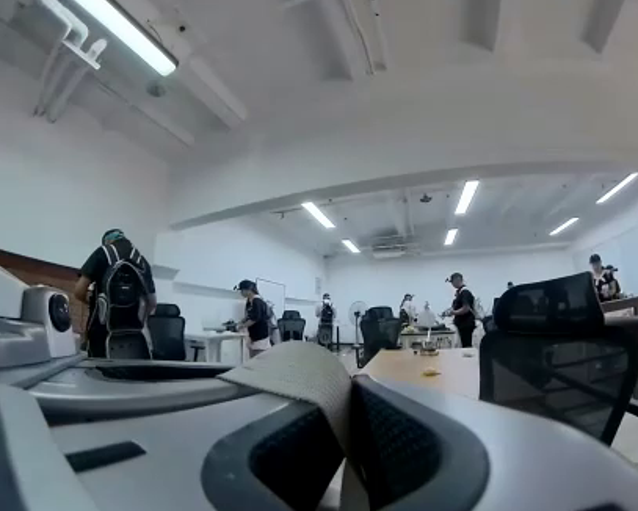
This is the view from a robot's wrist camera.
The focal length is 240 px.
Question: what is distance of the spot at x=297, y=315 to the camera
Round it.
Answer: ~4.3 metres

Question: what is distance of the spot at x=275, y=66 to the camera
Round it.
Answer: ~2.2 metres

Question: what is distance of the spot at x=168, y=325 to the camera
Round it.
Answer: ~2.8 metres

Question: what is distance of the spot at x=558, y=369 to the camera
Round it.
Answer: ~0.4 metres

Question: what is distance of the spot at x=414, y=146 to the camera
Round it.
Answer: ~1.8 metres

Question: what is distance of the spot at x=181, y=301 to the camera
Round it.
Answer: ~3.2 metres

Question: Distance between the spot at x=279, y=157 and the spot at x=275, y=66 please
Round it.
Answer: ~1.0 metres

